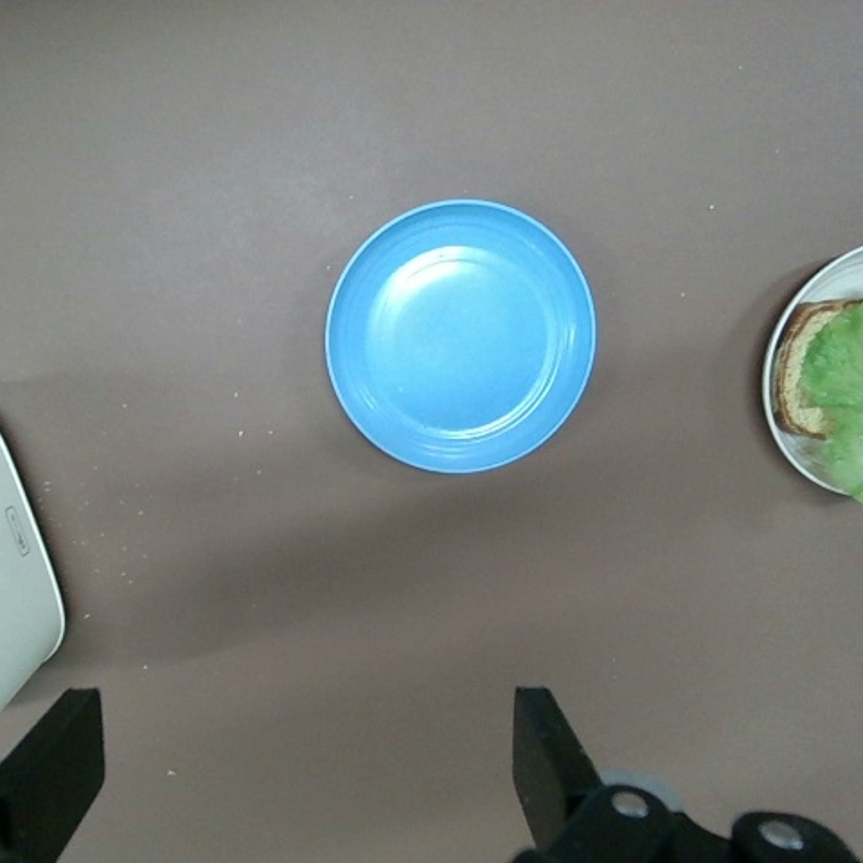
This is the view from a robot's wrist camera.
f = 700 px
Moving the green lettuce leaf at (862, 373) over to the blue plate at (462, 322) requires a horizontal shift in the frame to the left.
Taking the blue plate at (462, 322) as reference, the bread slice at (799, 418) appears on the right side in the photo.
